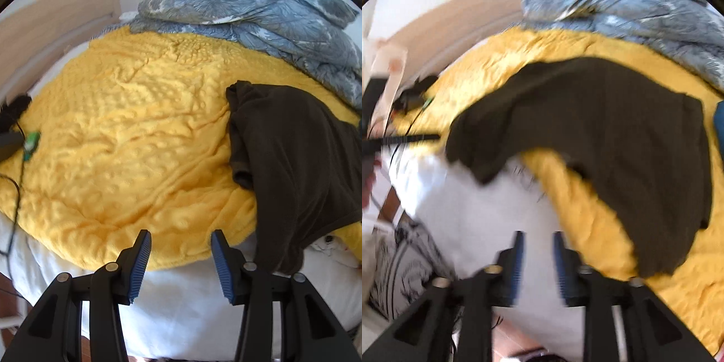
Is the spot at pixel (x=170, y=197) set back farther from the camera than the yellow blanket @ (x=132, y=138)? Return a boolean.
false

Determine whether the spot at pixel (x=253, y=167) is located at a distance greater than 30 centimeters from the camera. Return a boolean.
false

depth from camera for the spot at pixel (x=191, y=333)
Around 12 centimeters.

Which is nearest the camera out of the spot at pixel (x=149, y=74) and the spot at pixel (x=296, y=81)?
That's the spot at pixel (x=149, y=74).

Hey, which is nearer the camera, the spot at pixel (x=63, y=175) or the spot at pixel (x=274, y=80)?
It's the spot at pixel (x=63, y=175).

how far is the yellow blanket @ (x=132, y=138) from the spot at pixel (x=274, y=80) in real life
Close to 33 centimeters.

Estimate, in the real 3D scene, the distance from the spot at pixel (x=170, y=197) to the spot at pixel (x=296, y=81).
My estimate is 47 centimeters.

Find the distance between the spot at pixel (x=253, y=167) and the spot at pixel (x=63, y=175).
The distance is about 22 centimeters.

